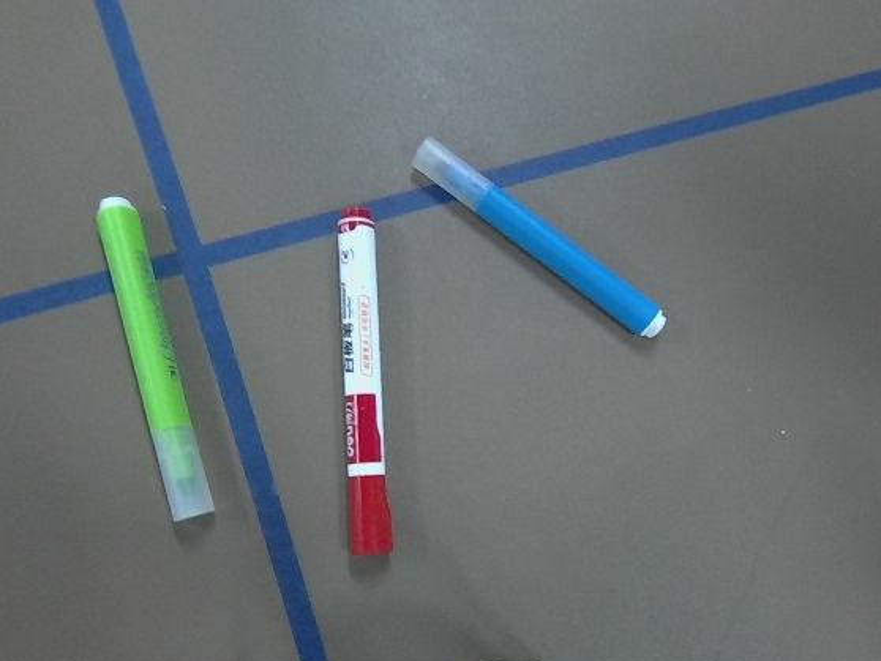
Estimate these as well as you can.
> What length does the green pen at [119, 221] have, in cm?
I'd say 13.3 cm.
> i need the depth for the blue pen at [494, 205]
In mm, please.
I'd estimate 324 mm.
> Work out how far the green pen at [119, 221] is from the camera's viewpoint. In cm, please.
It's roughly 29.6 cm from the lens.
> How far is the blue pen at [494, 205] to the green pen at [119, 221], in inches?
My estimate is 6.1 in.
